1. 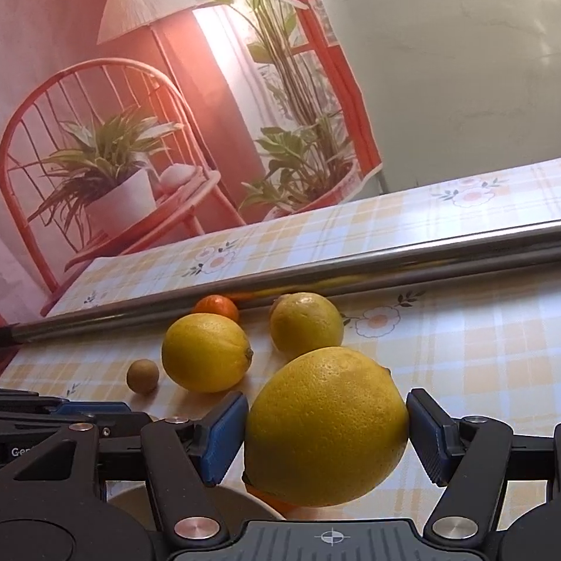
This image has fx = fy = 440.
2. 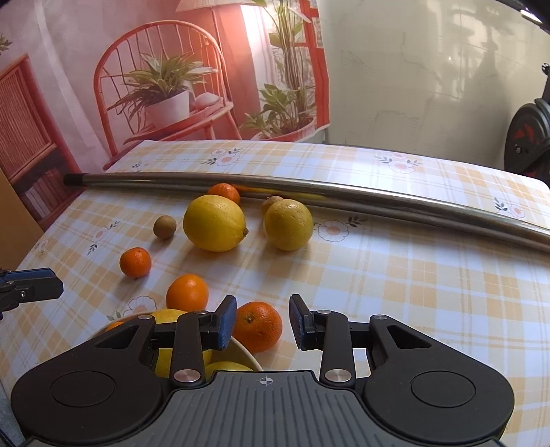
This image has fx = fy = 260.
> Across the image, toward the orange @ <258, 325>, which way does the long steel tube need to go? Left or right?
Left.
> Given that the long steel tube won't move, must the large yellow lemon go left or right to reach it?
Right.
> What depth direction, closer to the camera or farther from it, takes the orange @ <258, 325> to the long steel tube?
Farther.
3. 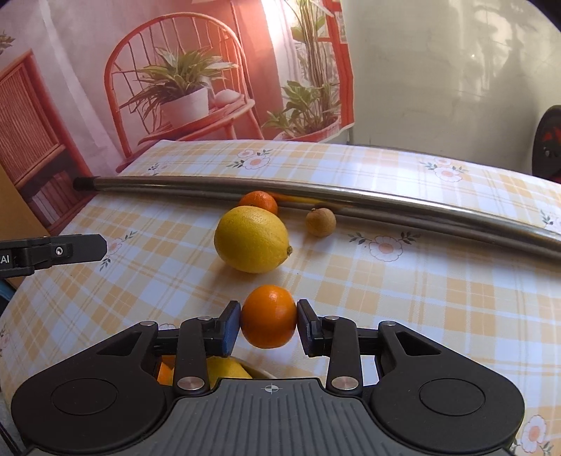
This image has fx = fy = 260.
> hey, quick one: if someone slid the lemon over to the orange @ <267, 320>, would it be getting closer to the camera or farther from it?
Closer.
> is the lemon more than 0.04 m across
Yes.
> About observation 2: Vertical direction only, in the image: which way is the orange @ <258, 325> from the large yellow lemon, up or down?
Down.
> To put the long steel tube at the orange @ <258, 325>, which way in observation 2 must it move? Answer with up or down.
Down.
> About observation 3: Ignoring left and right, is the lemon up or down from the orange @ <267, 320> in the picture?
Up.
